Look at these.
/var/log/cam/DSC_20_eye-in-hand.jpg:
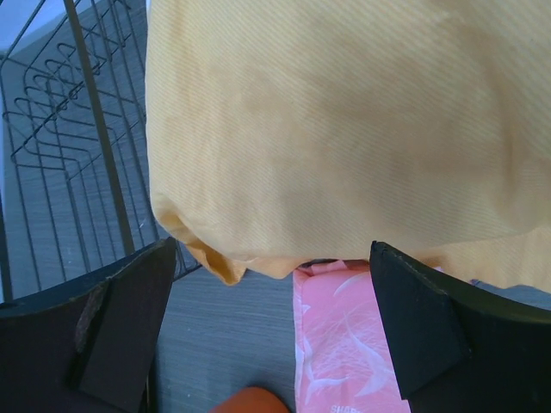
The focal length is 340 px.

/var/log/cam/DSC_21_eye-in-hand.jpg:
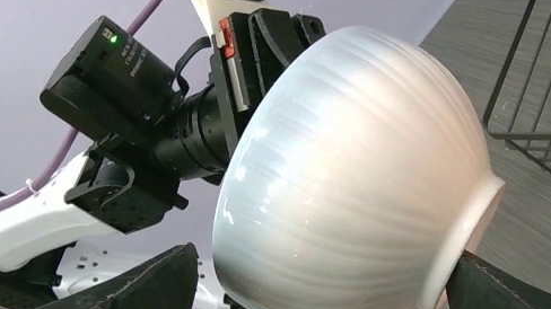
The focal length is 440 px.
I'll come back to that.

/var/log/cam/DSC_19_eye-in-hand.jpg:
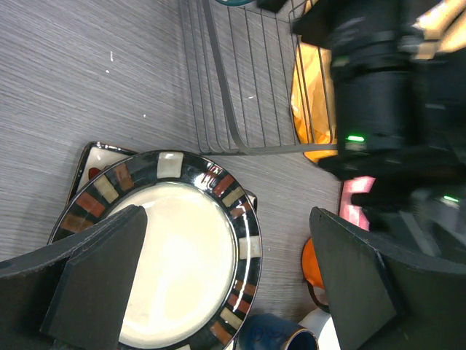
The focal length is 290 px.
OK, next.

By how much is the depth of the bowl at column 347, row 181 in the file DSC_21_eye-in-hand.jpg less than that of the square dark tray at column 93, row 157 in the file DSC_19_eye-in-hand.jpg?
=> 5.3 in.
